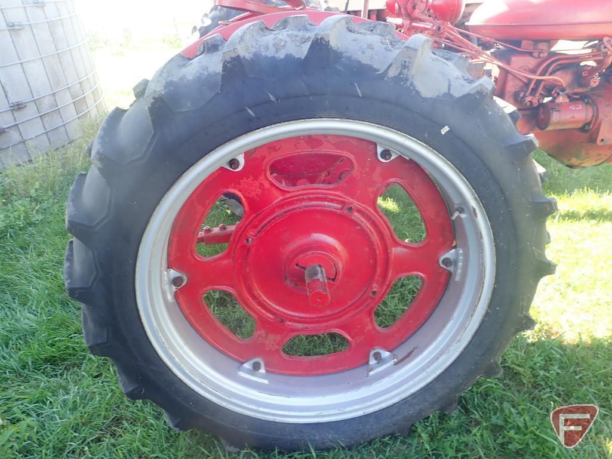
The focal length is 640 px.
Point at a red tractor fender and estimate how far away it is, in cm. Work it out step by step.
Location: (268, 22)
Endpoints: (180, 51), (405, 34)
Apparent size = √((405 − 180)² + (51 − 34)²) = 226 px
True size ≈ 70.2 cm
Distance = focal length × true size / apparent size = 640 × 70.2 / 226 = 198.8 cm
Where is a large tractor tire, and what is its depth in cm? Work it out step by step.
Location: (308, 236)
Endpoints: (65, 280), (539, 188)
Apparent size = √((539 − 65)² + (280 − 188)²) = 483 px
True size ≈ 131.1 cm
Distance = focal length × true size / apparent size = 640 × 131.1 / 483 = 173.7 cm
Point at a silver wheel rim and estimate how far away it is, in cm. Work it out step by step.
Location: (336, 385)
Endpoints: (147, 334), (492, 265)
Apparent size = √((492 − 147)² + (334 − 265)²) = 352 px
True size ≈ 99.0 cm
Distance = focal length × true size / apparent size = 640 × 99.0 / 352 = 180.0 cm
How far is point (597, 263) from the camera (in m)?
2.687
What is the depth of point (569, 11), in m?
2.143
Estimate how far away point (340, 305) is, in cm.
194.1
